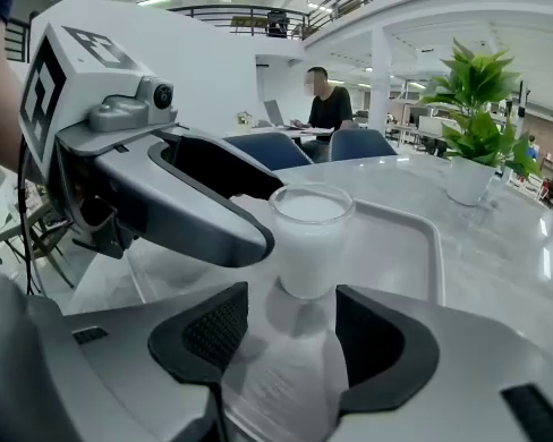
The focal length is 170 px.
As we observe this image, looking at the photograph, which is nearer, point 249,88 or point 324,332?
point 324,332

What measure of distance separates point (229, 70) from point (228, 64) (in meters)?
0.111

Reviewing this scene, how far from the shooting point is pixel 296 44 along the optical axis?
2.995 meters

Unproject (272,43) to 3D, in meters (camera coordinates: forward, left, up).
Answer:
(2.840, 0.176, 4.215)

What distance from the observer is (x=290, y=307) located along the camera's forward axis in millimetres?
143

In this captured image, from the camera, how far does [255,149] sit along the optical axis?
54.4 centimetres

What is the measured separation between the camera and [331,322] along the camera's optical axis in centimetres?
12.9

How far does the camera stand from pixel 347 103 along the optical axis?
48.56 inches

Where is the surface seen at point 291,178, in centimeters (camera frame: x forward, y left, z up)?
(40.5, -3.7, 10.3)

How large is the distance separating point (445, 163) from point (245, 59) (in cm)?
306.3

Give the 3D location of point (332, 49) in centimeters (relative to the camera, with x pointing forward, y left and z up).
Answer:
(266.6, -124.8, 394.0)

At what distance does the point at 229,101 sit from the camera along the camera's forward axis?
232.1cm

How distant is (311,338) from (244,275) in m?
0.087

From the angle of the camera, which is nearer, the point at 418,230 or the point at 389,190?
the point at 418,230

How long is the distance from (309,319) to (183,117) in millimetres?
2955

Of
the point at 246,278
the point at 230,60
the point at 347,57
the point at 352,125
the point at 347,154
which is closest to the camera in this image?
the point at 246,278

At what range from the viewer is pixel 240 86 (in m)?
2.254

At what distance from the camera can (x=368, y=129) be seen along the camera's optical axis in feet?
2.101

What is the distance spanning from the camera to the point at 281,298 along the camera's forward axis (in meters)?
0.152

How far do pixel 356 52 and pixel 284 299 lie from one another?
5.321 meters

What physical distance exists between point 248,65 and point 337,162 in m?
2.898

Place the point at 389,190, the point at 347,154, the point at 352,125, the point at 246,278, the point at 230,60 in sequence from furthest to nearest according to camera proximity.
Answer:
the point at 230,60
the point at 352,125
the point at 347,154
the point at 389,190
the point at 246,278
